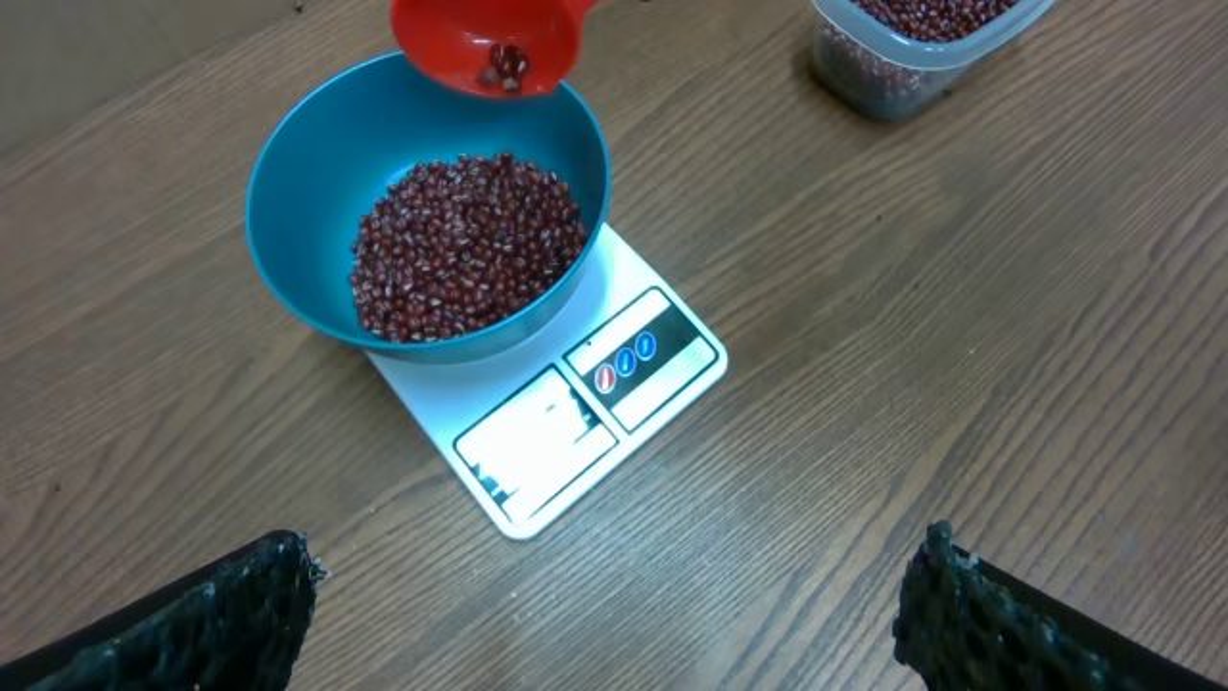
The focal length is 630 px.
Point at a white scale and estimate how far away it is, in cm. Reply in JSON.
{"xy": [540, 413], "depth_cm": 32.6}
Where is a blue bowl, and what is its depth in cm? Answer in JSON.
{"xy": [380, 121], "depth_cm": 33.5}
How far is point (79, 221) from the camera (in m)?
0.41
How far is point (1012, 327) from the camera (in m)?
0.36
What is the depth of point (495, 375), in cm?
33.2
